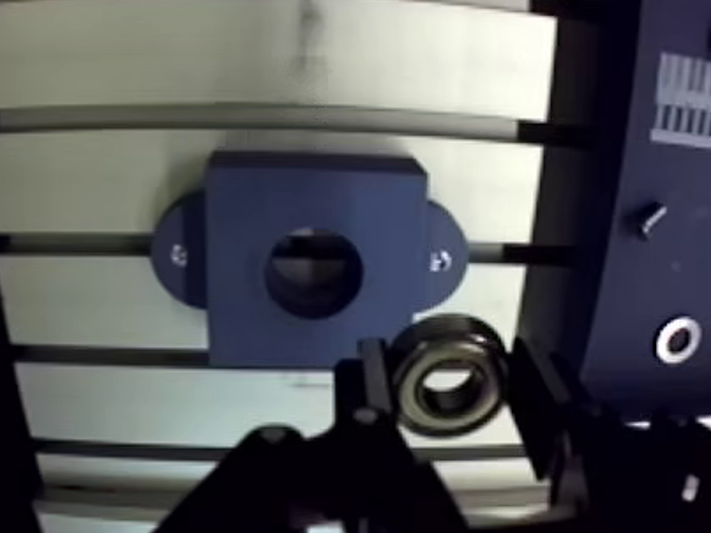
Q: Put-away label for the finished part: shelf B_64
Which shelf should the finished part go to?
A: Shelf B_64
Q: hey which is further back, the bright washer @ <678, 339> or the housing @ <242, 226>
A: The bright washer.
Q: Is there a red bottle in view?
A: No, there is no red bottle in view.
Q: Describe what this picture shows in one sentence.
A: A gripper holds a metal bearing near a dark blue block with a round hole, which sits on a light slotted table beside a dark panel.
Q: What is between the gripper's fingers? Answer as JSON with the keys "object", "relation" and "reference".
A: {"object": "metal ring-shaped bearing", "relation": "between", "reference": "gripper fingers"}
